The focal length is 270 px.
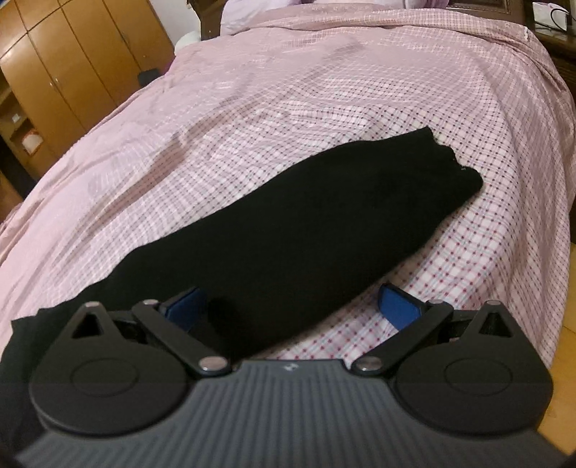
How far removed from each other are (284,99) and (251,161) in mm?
108

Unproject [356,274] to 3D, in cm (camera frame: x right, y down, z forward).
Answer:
(3.2, 2.5, 13.2)

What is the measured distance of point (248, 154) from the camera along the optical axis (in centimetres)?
23.0

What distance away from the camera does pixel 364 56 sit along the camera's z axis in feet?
1.05

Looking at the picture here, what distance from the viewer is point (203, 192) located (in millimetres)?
222

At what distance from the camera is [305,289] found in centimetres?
13.2

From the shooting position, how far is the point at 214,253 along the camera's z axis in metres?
0.16

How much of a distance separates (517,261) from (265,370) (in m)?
0.17

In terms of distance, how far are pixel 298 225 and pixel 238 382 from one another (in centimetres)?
10.8

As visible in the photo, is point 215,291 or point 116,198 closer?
point 215,291

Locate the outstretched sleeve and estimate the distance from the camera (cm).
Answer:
(306, 230), 14.9 cm

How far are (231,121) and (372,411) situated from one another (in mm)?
312

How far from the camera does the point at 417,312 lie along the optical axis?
0.303ft

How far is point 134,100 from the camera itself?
1008mm

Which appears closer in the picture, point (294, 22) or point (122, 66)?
point (294, 22)

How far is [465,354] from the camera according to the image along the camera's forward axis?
52 mm

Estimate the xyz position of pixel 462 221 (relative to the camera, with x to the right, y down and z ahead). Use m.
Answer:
(0.105, -0.003, 0.143)

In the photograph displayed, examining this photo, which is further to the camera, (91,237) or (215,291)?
(91,237)
